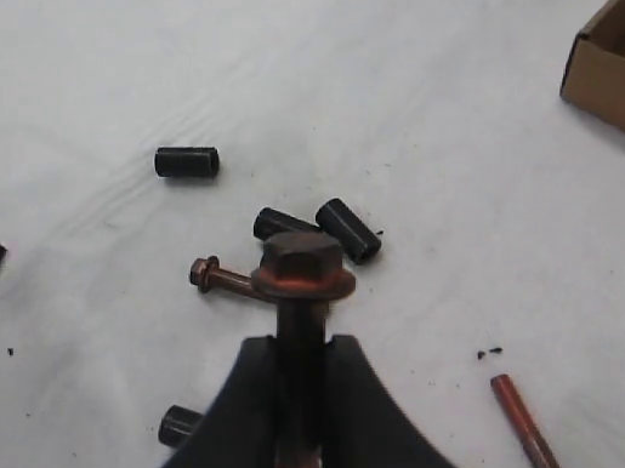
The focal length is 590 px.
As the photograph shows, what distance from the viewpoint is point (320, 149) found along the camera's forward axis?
0.331 m

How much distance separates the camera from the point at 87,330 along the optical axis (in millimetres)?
313

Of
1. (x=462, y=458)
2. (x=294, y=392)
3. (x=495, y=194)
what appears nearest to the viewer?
(x=294, y=392)

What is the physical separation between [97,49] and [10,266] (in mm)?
151

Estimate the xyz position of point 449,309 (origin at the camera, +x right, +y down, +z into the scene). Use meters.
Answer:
(0.065, 0.036, 0.288)

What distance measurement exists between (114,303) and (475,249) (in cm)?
18.8

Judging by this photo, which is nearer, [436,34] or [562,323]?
[562,323]

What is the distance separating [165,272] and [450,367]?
153 millimetres

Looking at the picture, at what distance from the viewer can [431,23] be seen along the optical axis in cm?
35.1

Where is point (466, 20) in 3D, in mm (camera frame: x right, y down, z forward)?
(91, -127, 348)

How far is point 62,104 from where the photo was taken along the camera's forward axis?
0.374m

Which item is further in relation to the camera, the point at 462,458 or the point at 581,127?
the point at 581,127

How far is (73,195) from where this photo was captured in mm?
346

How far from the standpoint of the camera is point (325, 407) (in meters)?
0.091

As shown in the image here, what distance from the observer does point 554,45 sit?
0.332 m

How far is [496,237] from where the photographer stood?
29.7cm

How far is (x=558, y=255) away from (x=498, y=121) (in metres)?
0.079

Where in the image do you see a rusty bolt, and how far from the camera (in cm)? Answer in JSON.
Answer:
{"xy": [304, 283], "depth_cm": 10.2}
